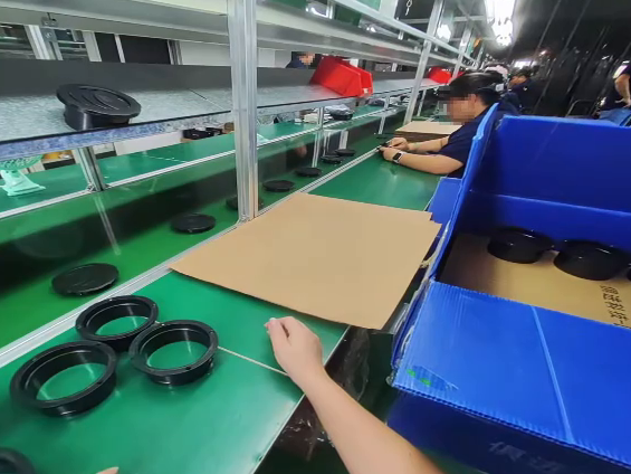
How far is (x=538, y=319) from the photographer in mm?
405

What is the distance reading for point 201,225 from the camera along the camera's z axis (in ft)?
3.089

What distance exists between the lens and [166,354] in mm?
527

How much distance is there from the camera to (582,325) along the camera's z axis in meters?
0.401

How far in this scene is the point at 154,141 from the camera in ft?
12.041

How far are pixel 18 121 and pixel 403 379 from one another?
0.667 m

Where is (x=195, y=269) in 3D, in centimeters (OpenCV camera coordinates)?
(-43.5, 15.5, 123.7)

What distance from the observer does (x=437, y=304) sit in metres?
0.414

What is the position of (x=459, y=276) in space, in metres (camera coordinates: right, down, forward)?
(0.276, 0.101, 0.730)

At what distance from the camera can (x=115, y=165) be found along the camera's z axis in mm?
2934

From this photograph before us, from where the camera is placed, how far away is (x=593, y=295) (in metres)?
0.706

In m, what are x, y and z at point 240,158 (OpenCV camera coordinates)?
(-0.190, -0.257, 0.872)

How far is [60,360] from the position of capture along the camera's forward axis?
0.469 metres

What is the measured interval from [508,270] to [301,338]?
1.620ft
